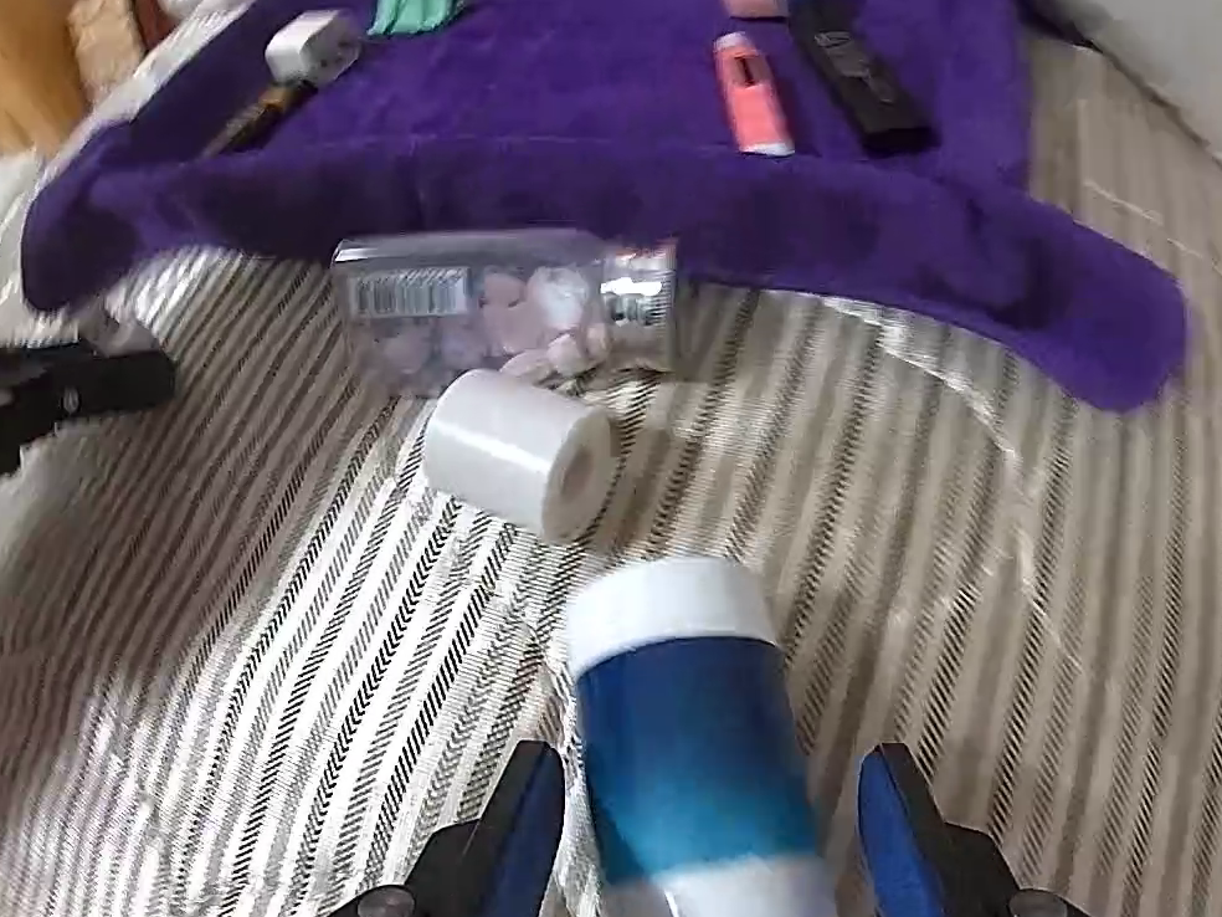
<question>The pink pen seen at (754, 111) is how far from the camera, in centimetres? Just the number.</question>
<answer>18.6</answer>
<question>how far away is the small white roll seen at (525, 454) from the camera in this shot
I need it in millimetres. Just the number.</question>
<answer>139</answer>
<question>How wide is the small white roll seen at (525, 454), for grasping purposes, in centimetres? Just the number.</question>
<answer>2.7</answer>
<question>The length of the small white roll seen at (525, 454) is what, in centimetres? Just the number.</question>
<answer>4.0</answer>
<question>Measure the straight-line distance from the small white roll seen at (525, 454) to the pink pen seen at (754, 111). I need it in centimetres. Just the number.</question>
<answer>12.5</answer>
